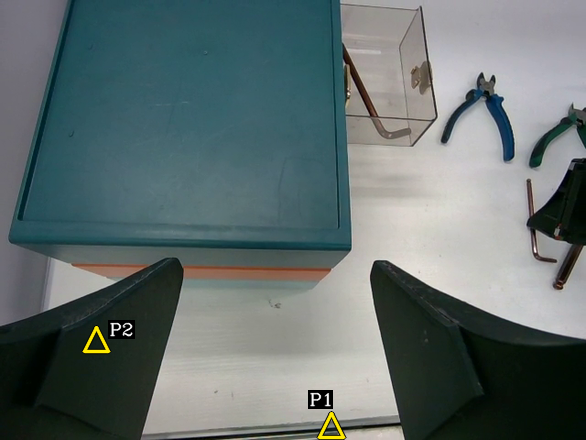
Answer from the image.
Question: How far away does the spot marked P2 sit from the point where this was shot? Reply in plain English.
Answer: It's roughly 3.3 in from the lens.

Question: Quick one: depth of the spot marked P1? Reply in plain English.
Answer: Looks like 16.4 in.

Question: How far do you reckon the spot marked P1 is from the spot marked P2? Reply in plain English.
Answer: Estimated: 15.9 in.

